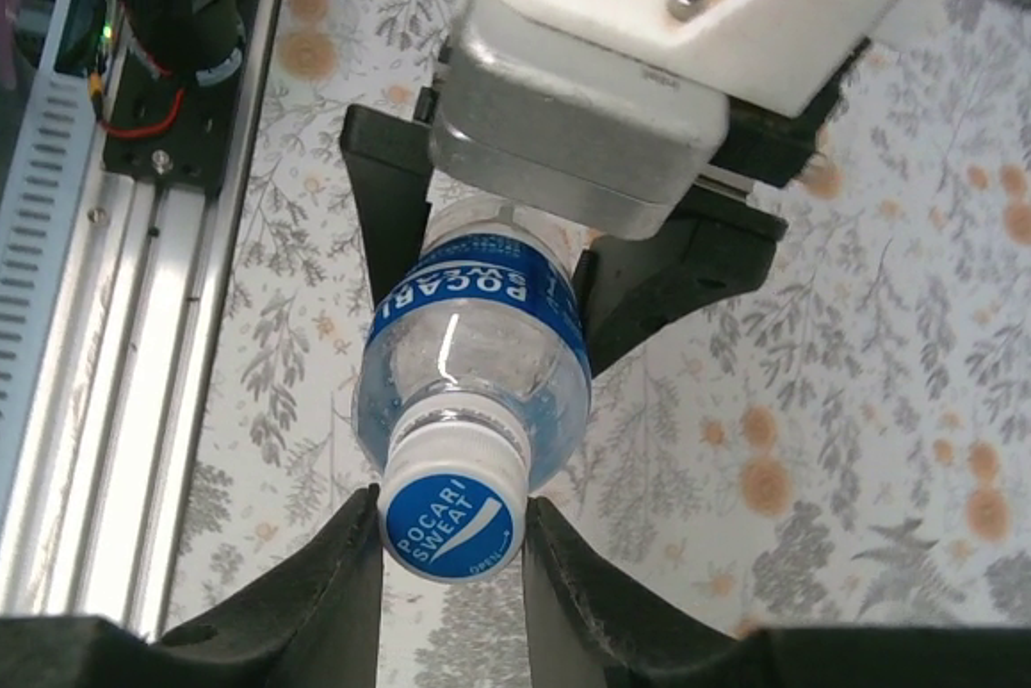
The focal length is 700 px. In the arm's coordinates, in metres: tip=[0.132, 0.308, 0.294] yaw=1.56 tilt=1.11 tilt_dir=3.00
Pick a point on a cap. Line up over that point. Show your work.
Cap: pixel (451, 516)
Where the gripper would land: (456, 509)
Gap right in the image ≈ -0.004 m
Gap up in the image ≈ -0.002 m
Image right, in the arm's axes = (cos(yaw), sin(yaw)) = (cos(1.56), sin(1.56)) = (0.011, 1.000)
Image up, in the arm's axes = (-sin(yaw), cos(yaw)) = (-1.000, 0.011)
Move = gap right × image right + gap up × image up = -0.004 × (0.011, 1.000) + (-0.002) × (-1.000, 0.011) = (0.002, -0.004) m
Target = tip + move = (0.132, 0.308) + (0.002, -0.004) = (0.134, 0.304) m
Length of the move = √(0.002² + (-0.004)²) = 0.004 m
Lined up before the move (within 0.02 m)? 0.004 < 0.02, so yes
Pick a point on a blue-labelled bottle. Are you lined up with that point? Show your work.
Blue-labelled bottle: pixel (470, 343)
Where the gripper would land: (456, 509)
Gap right in the image ≈ 0.005 m
Gap up in the image ≈ 0.039 m
Image right, in the arm's axes = (cos(yaw), sin(yaw)) = (cos(1.56), sin(1.56)) = (0.011, 1.000)
Image up, in the arm's axes = (-sin(yaw), cos(yaw)) = (-1.000, 0.011)
Move = gap right × image right + gap up × image up = 0.005 × (0.011, 1.000) + 0.039 × (-1.000, 0.011) = (-0.039, 0.005) m
Target = tip + move = (0.132, 0.308) + (-0.039, 0.005) = (0.093, 0.313) m
Length of the move = √((-0.039)² + 0.005²) = 0.039 m
Lined up (within 0.02 m)? 0.039 ≥ 0.02, so no
